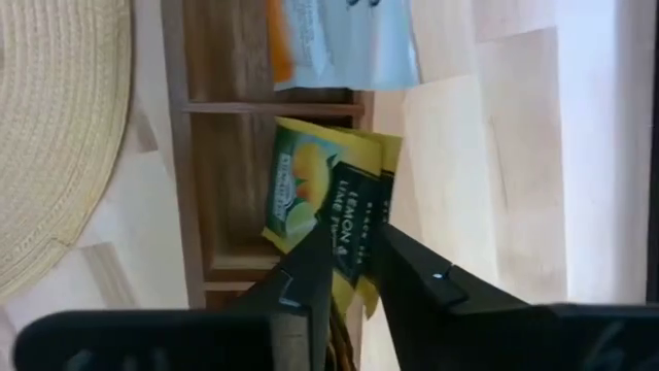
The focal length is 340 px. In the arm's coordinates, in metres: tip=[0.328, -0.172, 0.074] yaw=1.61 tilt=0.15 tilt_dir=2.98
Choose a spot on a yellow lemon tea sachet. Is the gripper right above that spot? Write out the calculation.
Yellow lemon tea sachet: at (325, 160)
Spot straight below the gripper: (356, 230)
Gap right in the picture ≈ -0.010 m
Gap up in the picture ≈ 0.021 m
Picture right, in the arm's axes = (cos(yaw), sin(yaw)) = (cos(1.61), sin(1.61)) = (-0.039, 0.999)
Picture up, in the arm's axes = (-sin(yaw), cos(yaw)) = (-0.999, -0.039)
Move = gap right * picture right + gap up * picture up = -0.010 * (-0.039, 0.999) + 0.021 * (-0.999, -0.039) = (-0.021, -0.011) m
Target = tip + move = (0.328, -0.172) + (-0.021, -0.011) = (0.307, -0.183) m
Distance to move = sqrt((-0.021)^2 + (-0.011)^2) = 0.024 m
Lined up (within 0.02 m)? 0.024 >= 0.02, so no
